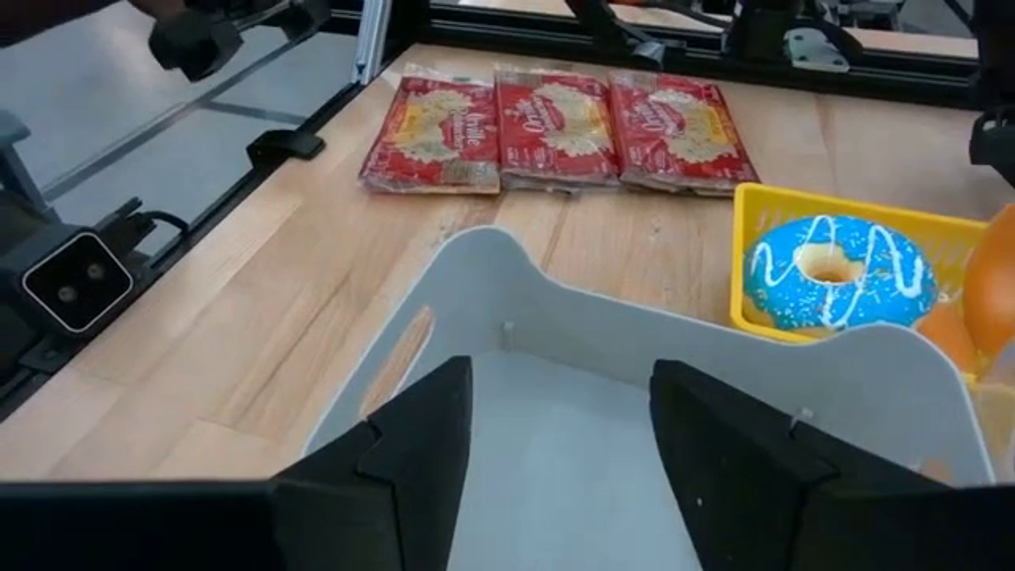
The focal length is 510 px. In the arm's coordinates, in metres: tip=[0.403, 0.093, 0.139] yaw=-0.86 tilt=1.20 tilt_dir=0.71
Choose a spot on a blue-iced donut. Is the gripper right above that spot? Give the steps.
Blue-iced donut: pixel (833, 275)
Going straight down, the gripper lands: below the picture
Error right in the picture ≈ 0.143 m
Error up in the picture ≈ 0.116 m
Picture right, in the arm's axes = (cos(yaw), sin(yaw)) = (cos(-0.86), sin(-0.86)) = (0.652, -0.758)
Picture up, in the arm's axes = (-sin(yaw), cos(yaw)) = (0.758, 0.652)
Move = error right · picture right + error up · picture up = 0.143 · (0.652, -0.758) + 0.116 · (0.758, 0.652) = (0.181, -0.033) m
Goal = tip + move = (0.403, 0.093) + (0.181, -0.033) = (0.584, 0.060) m
Distance to move = √(0.181² + (-0.033)²) = 0.184 m
Lined up (within 0.02 m)? 0.184 ≥ 0.02, so no
